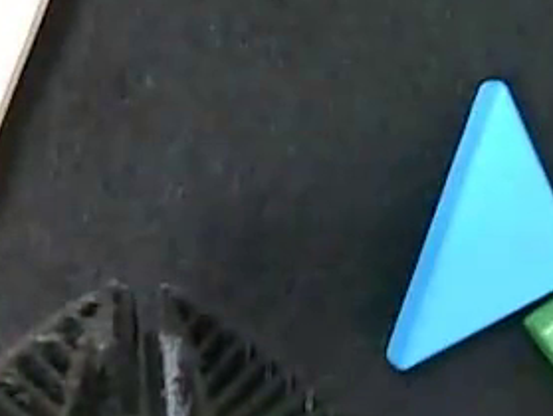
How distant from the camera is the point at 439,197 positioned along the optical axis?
154 mm

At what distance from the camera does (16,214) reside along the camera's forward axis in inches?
5.65

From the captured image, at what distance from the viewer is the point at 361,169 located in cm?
15.1

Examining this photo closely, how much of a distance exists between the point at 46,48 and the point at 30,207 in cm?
2.6

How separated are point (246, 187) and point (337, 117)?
19 millimetres

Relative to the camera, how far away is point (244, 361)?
114mm

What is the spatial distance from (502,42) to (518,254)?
0.114 feet

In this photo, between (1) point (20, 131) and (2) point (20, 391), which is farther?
(1) point (20, 131)

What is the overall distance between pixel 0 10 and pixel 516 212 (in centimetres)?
8.7

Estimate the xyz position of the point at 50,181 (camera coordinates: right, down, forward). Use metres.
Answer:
(-0.037, -0.004, 0.144)

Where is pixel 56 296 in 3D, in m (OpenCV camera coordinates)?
(-0.036, 0.015, 0.147)

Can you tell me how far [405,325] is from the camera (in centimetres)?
15.1

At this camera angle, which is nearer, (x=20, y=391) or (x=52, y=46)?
(x=20, y=391)

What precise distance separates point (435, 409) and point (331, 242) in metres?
0.04

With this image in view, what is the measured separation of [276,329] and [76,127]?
1.88 inches

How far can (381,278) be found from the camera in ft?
0.51

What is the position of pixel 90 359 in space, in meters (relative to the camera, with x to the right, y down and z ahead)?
(-0.023, 0.019, 0.112)

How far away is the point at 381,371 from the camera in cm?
15.7

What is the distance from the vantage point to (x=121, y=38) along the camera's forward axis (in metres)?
0.14

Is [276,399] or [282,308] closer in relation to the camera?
[276,399]

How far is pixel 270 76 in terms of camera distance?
14.6cm
